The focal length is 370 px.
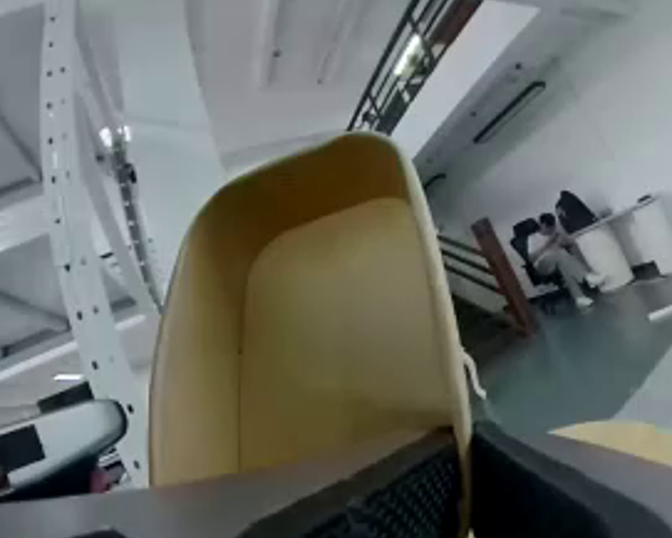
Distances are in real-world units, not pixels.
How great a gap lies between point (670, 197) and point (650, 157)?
49.2cm

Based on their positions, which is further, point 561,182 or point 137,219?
point 561,182

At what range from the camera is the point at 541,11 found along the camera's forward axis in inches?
89.87

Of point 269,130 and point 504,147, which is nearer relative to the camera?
point 504,147

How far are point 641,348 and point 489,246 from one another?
221.6 cm

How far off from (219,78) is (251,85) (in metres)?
0.75

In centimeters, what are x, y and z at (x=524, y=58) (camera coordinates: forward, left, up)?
(341.0, -194.0, 236.2)

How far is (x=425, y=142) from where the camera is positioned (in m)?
4.35

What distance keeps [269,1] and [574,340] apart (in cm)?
679.2

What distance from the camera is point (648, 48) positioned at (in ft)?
8.18

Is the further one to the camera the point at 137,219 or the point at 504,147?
the point at 504,147

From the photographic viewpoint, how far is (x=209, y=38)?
6.24m

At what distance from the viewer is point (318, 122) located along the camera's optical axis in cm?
815.9

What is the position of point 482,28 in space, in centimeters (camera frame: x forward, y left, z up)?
(286.8, -120.2, 222.1)

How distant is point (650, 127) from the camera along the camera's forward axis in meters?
2.79

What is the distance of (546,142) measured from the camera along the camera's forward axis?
13.526ft

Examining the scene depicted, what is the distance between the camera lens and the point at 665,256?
2.72 metres
